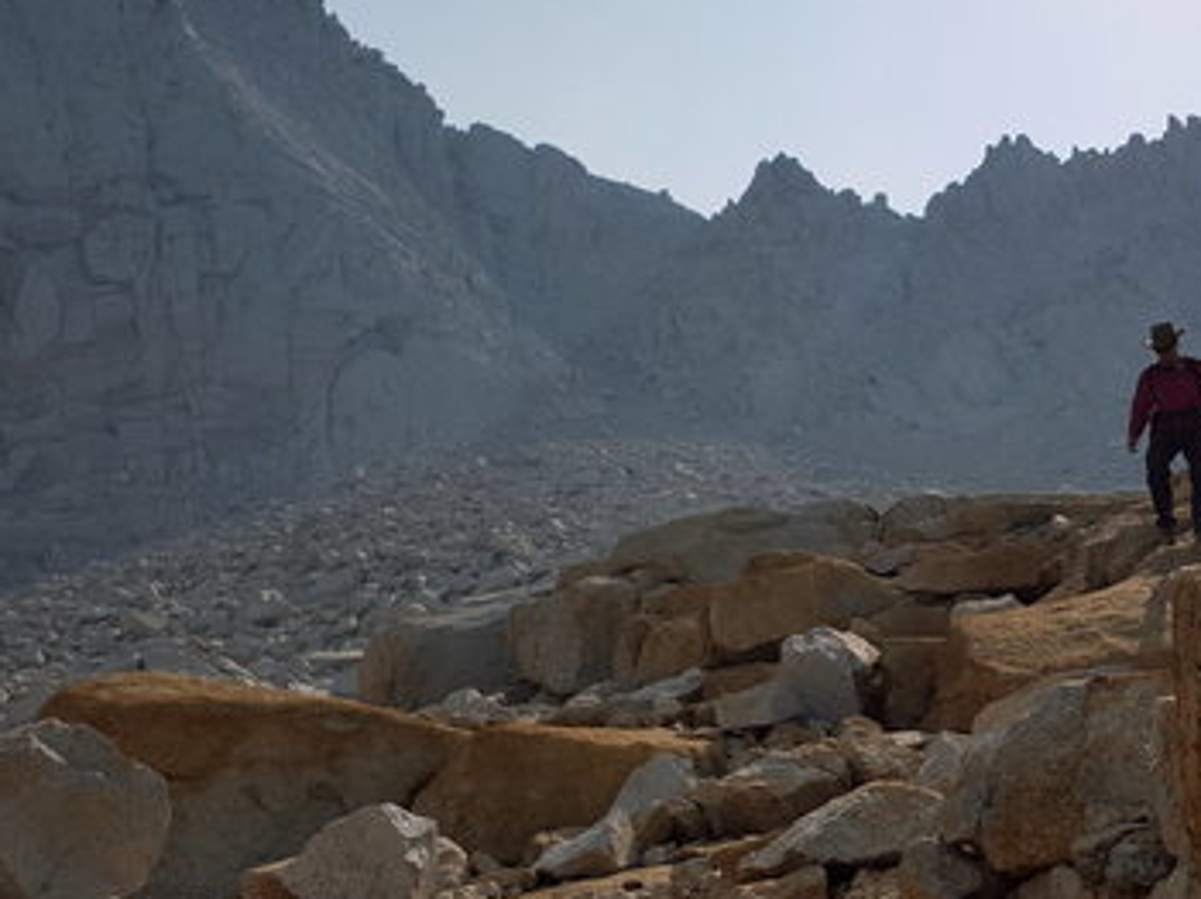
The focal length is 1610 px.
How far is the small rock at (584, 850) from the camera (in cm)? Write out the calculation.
Edges: (538, 877), (634, 832)
True span ≈ 42.6 cm
Apparent span = √((634 − 538)² + (877 − 832)²) = 106 px
Depth = focal length × true span ÷ apparent span = 1610 × 42.6 ÷ 106 = 647.0 cm
